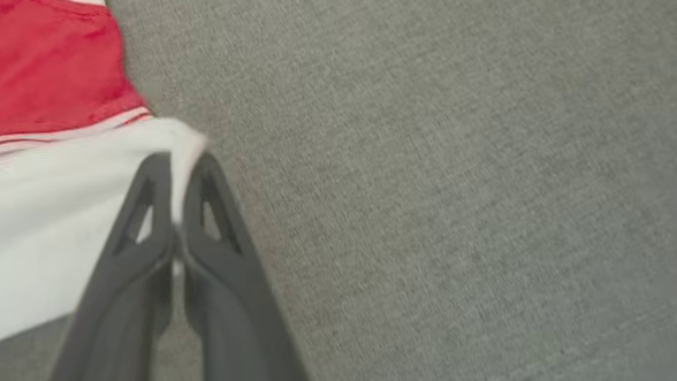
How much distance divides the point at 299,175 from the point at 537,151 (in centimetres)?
8.2

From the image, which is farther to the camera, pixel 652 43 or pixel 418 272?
pixel 652 43

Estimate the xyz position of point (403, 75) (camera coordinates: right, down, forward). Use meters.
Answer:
(0.024, -0.044, 0.225)

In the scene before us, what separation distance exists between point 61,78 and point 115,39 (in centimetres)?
2.8

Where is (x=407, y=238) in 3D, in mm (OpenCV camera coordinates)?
(22, 16, 208)

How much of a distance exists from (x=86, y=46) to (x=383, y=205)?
135mm

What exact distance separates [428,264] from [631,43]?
11.4 centimetres

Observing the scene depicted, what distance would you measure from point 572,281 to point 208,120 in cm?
13.5

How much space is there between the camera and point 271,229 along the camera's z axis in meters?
0.205

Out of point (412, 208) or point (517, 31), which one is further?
point (517, 31)

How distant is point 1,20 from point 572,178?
0.234 meters

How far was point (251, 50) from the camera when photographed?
0.225 meters

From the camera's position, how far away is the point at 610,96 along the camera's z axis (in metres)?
0.227

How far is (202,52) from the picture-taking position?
0.732 feet

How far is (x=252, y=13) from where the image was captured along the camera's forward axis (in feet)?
0.754

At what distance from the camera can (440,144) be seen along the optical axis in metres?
0.217

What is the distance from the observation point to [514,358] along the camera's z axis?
0.652 ft

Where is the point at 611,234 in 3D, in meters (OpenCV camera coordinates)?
(0.088, 0.014, 0.212)

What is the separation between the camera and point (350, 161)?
0.700 feet

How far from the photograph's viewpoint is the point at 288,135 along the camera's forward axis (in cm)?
21.5
